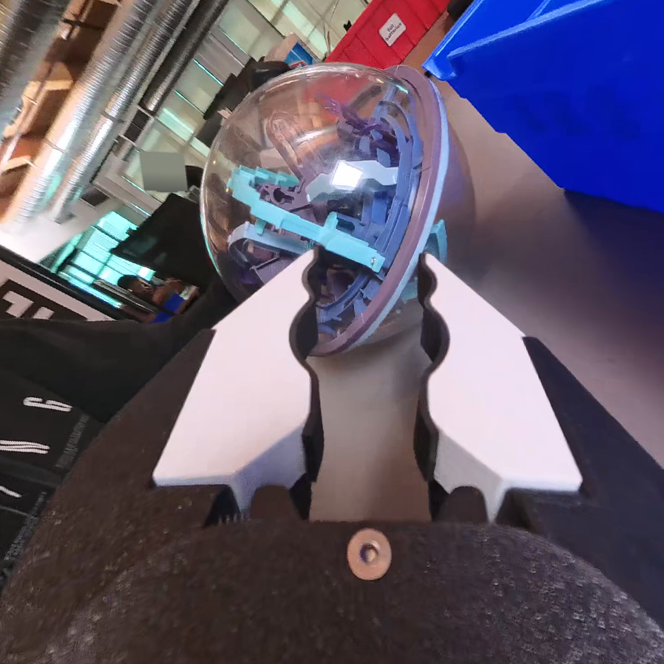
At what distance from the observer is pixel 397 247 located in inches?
5.58

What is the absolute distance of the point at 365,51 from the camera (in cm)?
61.0

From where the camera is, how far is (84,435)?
0.42 metres

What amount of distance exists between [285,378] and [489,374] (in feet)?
0.14

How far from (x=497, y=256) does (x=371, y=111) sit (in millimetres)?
113

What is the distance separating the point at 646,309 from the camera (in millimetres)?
128

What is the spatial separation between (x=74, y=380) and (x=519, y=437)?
50.2 centimetres

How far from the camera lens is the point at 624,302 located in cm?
13.5

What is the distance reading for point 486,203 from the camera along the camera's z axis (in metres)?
0.25

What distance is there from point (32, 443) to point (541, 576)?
0.45 m

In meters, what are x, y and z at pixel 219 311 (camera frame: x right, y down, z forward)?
(-0.132, -0.030, 0.475)

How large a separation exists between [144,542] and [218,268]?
0.489 feet

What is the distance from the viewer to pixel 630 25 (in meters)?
0.06

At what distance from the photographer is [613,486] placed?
60 mm

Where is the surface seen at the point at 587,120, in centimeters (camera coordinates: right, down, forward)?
(8.6, -7.1, 11.0)

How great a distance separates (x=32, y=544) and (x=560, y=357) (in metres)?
0.16

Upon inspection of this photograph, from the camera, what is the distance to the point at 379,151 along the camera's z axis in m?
0.15

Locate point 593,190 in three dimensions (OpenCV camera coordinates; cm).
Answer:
(12.8, -7.0, 16.4)
